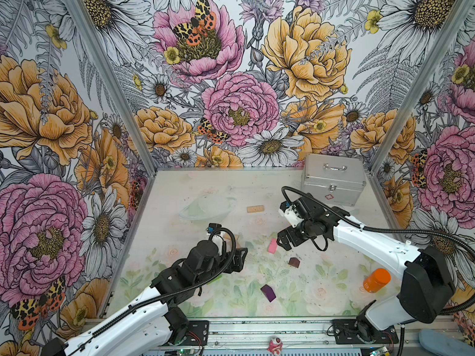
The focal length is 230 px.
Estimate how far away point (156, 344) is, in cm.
61.6
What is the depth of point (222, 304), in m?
0.809
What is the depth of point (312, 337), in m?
0.748
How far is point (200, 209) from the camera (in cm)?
106.5
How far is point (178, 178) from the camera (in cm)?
123.0
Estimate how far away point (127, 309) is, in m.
0.489
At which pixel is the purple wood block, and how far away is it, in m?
(268, 291), 0.833 m
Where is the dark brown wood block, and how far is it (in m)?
(293, 261), 0.895 m
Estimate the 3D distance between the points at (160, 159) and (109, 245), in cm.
50.7
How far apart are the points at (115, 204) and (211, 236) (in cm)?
53.2
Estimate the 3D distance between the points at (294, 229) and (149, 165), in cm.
86.8
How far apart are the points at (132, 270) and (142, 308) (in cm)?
45.4
